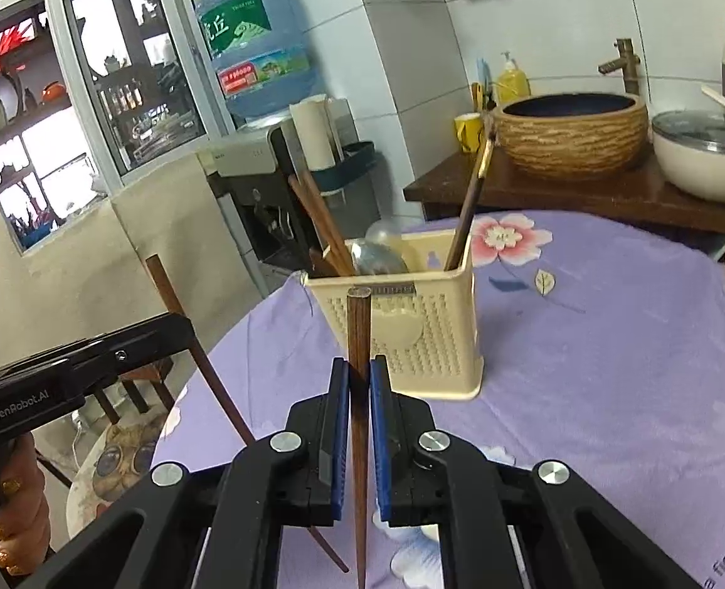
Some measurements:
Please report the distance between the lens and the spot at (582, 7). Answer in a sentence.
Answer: The depth is 703 millimetres.
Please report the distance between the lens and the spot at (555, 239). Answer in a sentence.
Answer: The depth is 550 millimetres.
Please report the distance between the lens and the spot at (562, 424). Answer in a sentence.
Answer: The depth is 305 millimetres.
